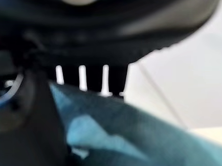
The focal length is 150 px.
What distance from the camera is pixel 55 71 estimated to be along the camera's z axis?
0.108m

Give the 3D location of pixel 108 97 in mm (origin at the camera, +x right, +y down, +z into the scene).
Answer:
(-2, 11, 114)

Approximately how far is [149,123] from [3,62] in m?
0.098

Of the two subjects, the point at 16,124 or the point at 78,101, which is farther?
the point at 78,101

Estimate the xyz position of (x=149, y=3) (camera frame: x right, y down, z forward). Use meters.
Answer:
(0.011, -0.022, 0.048)

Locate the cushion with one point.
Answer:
(141, 157)

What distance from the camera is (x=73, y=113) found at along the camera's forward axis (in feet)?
0.331

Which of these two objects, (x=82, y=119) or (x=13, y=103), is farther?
(x=82, y=119)

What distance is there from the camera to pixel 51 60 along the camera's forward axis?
2.46 inches

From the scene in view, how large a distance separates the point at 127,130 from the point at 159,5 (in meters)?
0.080

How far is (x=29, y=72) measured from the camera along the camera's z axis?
51 mm

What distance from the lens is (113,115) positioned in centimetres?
10.7

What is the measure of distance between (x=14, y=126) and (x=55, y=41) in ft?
0.102

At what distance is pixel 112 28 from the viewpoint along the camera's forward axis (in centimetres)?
5.0

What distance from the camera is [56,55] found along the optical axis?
58 millimetres

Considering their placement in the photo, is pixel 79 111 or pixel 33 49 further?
pixel 79 111

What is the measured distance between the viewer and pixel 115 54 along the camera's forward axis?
0.215ft

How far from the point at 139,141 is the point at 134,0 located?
0.296 feet
